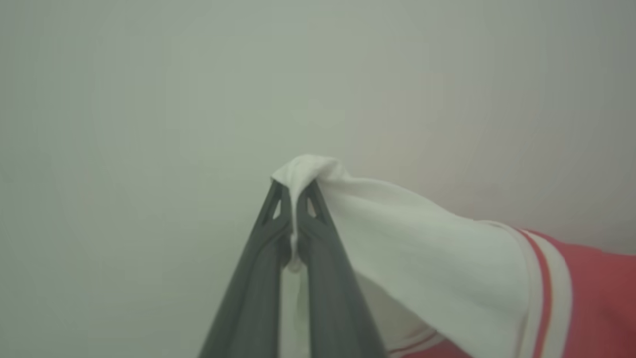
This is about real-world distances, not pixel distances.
Euclidean distance point (77,220) to point (56,1) - 0.17 m.
depth to point (392,12) - 0.19 m.
point (77,220) depth (from camera) - 0.23 m.
